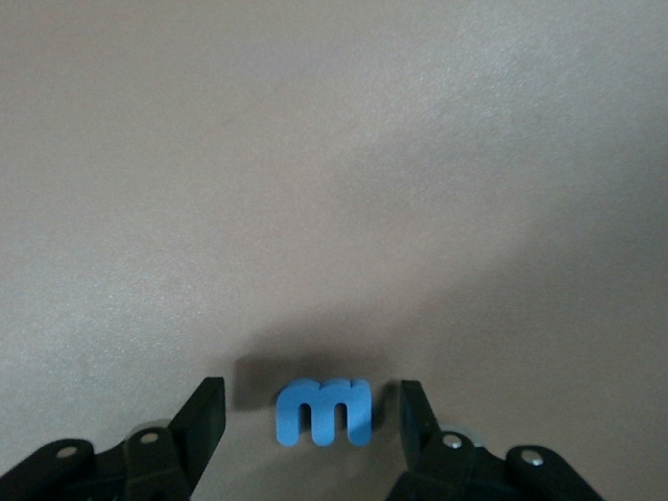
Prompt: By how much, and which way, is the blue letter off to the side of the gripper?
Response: About 0.006 meters to the right.

